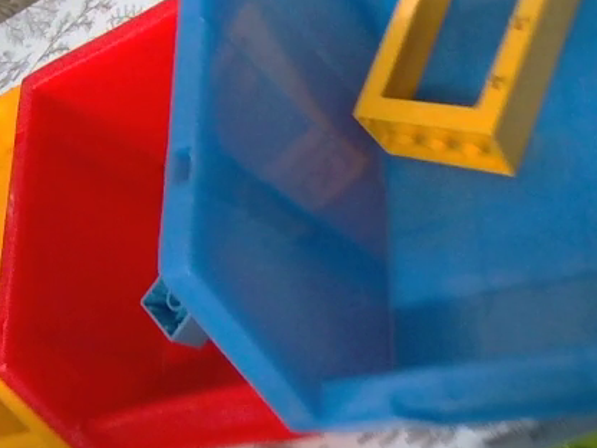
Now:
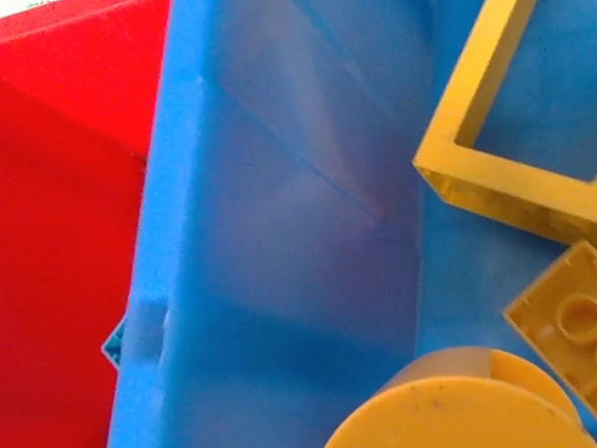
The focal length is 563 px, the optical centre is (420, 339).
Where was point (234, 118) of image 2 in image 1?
[225, 48]
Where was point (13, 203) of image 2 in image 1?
[71, 192]
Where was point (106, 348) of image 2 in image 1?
[145, 302]
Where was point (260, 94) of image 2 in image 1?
[241, 37]
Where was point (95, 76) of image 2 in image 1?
[126, 91]
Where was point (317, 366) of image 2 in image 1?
[301, 229]
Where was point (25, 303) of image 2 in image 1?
[83, 266]
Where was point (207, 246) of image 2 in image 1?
[214, 118]
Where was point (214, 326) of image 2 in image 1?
[223, 169]
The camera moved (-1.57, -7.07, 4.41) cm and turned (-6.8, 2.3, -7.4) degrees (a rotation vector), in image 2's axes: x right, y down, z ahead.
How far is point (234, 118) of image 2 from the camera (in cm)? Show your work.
Same point in image 1: (225, 48)
Lens distortion: small
Corrected for the turn = (225, 48) rotated by (6.8, -2.3, 7.4) degrees = (231, -75)
Shift in y = -75 - 118 = -193 px
Pixels from centre = -75 - 339 = -414 px
Depth = (focal length · move down - pixels from centre · move ahead) / shift = (563 · (-7.07) - (-414) · 4.41) / (-193) = (-3980.41 - (-1825.74)) / (-193) = -2154.67 / (-193) = 11.2 cm
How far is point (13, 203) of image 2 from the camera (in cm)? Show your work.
Same point in image 1: (71, 192)
Lens distortion: too large to triangulate
Depth ≈ 19.8 cm
